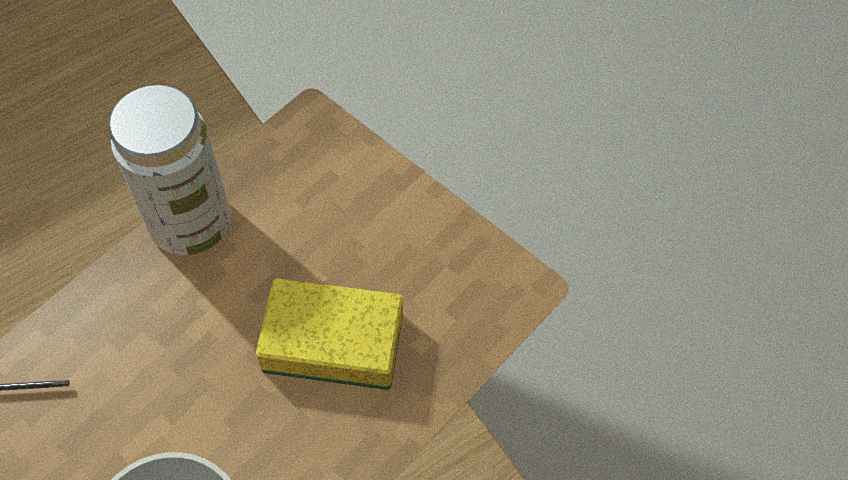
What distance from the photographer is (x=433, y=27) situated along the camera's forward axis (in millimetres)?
1899

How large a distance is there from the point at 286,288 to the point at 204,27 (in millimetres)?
1277

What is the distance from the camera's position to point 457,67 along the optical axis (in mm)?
1854

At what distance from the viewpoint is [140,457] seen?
69.8 cm

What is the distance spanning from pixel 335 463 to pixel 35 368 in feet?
0.737

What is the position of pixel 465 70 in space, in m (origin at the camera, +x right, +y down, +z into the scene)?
(0.074, -0.304, 1.851)

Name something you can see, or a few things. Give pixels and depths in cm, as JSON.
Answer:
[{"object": "jar", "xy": [170, 168], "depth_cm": 67.4}]

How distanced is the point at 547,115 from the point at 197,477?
1286mm

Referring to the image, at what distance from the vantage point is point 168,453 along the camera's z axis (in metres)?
0.604

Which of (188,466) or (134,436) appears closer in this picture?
(188,466)

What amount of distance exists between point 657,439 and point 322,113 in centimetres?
89.6

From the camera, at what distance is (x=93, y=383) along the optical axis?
72.4cm

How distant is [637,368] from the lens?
1575 mm

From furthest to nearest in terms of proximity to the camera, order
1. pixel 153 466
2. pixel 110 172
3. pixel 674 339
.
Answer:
1. pixel 674 339
2. pixel 110 172
3. pixel 153 466

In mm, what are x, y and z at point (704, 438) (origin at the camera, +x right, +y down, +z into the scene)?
(414, 293, 1523)

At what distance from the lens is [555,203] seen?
5.634ft

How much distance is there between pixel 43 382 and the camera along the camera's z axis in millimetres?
714
